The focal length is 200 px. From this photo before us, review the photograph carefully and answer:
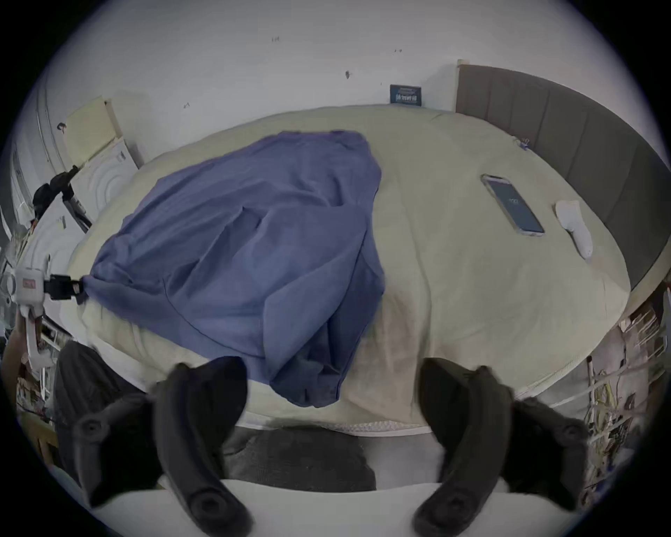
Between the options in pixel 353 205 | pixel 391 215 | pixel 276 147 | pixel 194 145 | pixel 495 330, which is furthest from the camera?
pixel 194 145

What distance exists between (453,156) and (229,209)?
0.446 m

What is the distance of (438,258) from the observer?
0.612 feet

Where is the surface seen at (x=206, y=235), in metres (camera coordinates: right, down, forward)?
(-0.218, -0.057, 0.288)

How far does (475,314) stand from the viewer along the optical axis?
0.491 ft

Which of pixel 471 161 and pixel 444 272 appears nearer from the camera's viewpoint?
pixel 444 272

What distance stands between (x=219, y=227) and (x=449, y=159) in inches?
17.35

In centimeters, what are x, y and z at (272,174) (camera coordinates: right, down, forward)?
(-11.0, -16.3, 30.8)

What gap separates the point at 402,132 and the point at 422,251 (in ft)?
1.326

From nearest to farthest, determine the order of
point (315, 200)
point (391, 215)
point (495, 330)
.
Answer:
point (495, 330) → point (391, 215) → point (315, 200)

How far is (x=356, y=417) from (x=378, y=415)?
0.017m

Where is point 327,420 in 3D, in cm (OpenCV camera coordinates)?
(-0.6, 11.9, 12.8)

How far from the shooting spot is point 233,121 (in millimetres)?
864

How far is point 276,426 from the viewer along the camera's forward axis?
12.9 cm

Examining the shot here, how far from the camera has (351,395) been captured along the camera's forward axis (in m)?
0.133

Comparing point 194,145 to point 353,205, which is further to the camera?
point 194,145

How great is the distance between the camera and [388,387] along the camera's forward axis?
0.131 meters

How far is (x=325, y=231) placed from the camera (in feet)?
0.825

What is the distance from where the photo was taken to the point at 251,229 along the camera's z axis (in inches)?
11.08

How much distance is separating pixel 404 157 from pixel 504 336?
1.068ft

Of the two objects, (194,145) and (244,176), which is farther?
(194,145)

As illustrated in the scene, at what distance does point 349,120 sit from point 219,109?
898 millimetres

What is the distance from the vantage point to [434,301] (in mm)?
162
